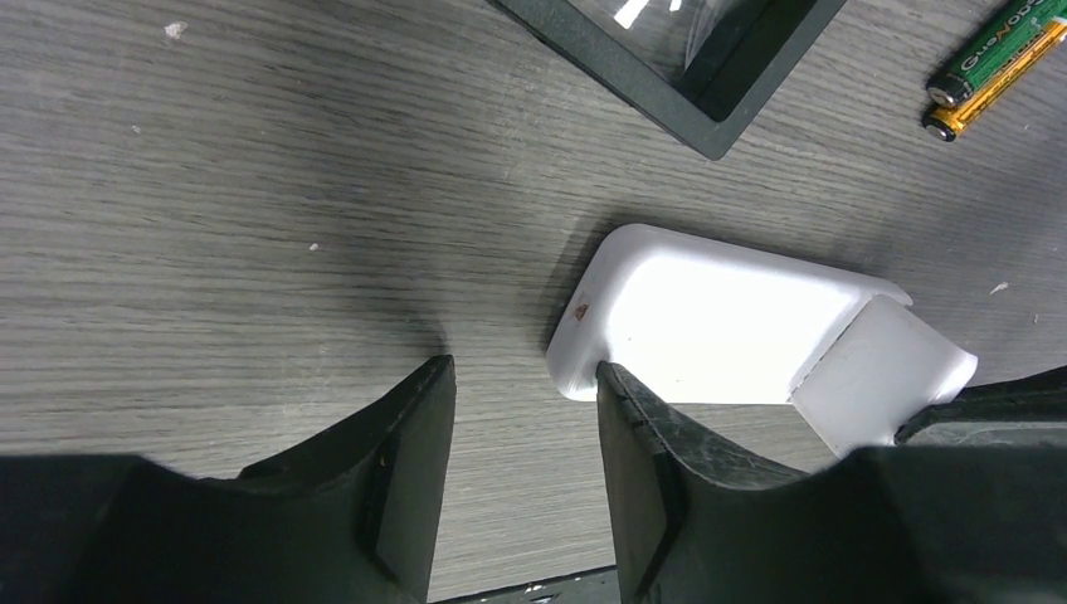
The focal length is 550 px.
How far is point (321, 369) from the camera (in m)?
0.14
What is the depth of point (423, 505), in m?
0.11
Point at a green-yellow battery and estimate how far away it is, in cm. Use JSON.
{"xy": [954, 88], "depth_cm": 14.5}
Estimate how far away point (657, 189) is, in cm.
14.1
